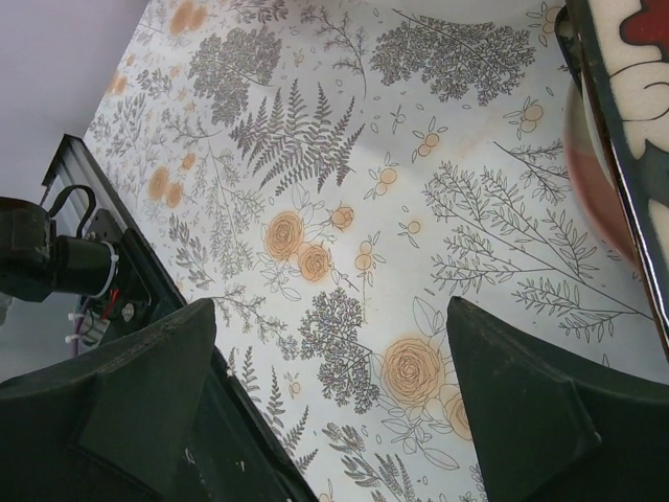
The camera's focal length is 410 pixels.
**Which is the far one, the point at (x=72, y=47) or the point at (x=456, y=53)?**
The point at (x=72, y=47)

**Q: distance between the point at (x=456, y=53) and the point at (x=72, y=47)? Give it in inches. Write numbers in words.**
Twenty-three inches

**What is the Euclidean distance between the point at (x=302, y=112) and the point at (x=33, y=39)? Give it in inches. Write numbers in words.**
Nineteen inches

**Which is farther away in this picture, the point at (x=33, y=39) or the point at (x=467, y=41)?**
The point at (x=33, y=39)

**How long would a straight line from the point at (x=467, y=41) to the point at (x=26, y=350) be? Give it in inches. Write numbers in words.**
Twenty-seven inches

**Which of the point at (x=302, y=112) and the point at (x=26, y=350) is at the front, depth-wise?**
The point at (x=302, y=112)

